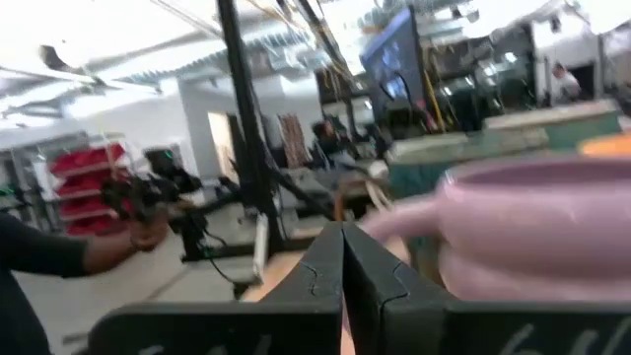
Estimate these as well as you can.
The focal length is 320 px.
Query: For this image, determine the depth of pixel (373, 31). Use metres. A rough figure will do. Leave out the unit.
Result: 4.9
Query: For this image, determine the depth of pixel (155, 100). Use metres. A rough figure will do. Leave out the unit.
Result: 4.8
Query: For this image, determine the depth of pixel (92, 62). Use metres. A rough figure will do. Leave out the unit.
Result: 4.3
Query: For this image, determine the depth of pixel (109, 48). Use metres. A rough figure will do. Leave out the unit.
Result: 4.2
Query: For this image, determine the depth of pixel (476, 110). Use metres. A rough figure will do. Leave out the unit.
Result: 5.1
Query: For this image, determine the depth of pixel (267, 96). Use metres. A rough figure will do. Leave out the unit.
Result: 5.3
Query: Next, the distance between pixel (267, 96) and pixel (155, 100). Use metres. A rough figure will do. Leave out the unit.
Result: 1.7
